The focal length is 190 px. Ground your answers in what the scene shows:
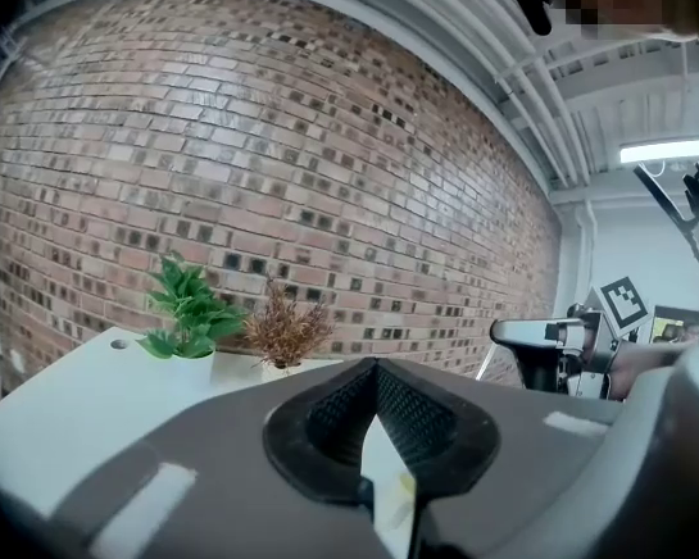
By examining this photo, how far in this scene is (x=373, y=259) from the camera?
70.2 cm

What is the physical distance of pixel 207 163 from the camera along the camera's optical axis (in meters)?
0.460

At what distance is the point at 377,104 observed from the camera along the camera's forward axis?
623 millimetres

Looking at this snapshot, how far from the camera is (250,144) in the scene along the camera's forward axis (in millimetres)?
497

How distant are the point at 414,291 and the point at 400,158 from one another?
0.569 m

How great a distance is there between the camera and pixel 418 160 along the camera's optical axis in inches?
28.58

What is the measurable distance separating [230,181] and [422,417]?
0.673 metres

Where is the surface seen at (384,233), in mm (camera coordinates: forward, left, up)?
(704, -129, 172)

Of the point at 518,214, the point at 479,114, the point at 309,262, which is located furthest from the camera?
the point at 518,214

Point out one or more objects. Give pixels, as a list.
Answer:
- cup (400, 500)

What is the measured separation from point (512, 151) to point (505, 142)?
11.5 cm

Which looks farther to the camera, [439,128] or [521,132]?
[521,132]

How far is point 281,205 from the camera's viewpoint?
0.563 metres

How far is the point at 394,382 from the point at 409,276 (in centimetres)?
72.6

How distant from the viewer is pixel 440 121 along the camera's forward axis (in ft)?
2.462

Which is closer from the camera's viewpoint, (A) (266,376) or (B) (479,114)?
(A) (266,376)

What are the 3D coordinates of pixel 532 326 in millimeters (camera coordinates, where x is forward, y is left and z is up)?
(153, -195, -54)

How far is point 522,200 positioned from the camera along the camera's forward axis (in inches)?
45.21
